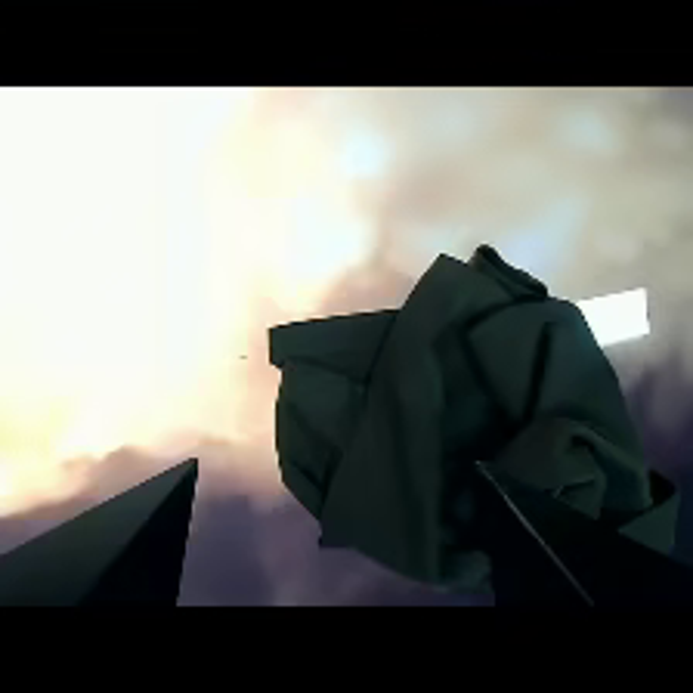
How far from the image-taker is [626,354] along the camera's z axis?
0.55m

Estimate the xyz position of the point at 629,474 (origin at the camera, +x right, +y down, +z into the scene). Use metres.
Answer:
(0.165, 0.063, 0.399)

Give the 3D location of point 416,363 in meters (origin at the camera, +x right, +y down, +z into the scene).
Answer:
(0.054, 0.003, 0.433)

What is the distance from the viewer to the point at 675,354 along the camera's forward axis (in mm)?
565

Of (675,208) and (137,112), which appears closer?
(137,112)

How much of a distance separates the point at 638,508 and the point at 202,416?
246 mm

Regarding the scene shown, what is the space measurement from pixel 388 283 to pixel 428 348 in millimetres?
53

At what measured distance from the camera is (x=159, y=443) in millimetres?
403

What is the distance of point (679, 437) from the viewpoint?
0.56 meters

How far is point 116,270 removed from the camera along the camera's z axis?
39.1 centimetres

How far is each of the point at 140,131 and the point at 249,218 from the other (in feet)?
0.24

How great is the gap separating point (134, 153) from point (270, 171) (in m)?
0.08

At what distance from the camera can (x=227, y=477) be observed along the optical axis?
0.42 m

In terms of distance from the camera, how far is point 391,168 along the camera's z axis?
1.505 feet

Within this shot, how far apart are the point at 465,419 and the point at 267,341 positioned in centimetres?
12.2

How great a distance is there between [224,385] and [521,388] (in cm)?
16.7

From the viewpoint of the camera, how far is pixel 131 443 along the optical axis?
39.7 cm

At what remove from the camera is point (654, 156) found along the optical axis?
21.63 inches

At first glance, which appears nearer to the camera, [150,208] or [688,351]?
[150,208]

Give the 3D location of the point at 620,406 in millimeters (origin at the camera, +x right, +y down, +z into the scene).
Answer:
(172, 28, 430)
